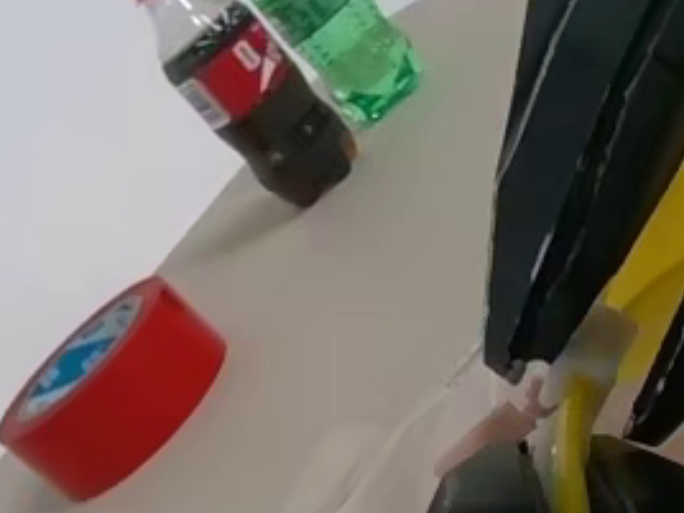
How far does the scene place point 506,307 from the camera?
0.304ft

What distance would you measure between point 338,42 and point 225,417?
0.258 meters

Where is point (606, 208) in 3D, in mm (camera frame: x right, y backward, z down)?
(24, -92, -4)

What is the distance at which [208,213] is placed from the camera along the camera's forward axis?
76.9cm

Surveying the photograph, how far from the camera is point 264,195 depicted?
70.0cm

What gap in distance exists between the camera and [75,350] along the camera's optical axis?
53.1cm

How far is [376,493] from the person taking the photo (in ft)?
0.940

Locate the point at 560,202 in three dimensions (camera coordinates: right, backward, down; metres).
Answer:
(0.020, -0.091, -0.005)

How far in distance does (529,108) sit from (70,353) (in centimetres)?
47.3

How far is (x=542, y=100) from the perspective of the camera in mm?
93

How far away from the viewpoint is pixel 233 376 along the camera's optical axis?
1.579ft

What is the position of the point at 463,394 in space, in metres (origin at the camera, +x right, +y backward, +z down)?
(0.037, -0.301, 0.042)

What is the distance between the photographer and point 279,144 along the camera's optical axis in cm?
57.7

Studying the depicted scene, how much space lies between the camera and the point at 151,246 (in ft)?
2.578

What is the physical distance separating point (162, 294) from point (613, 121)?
423mm
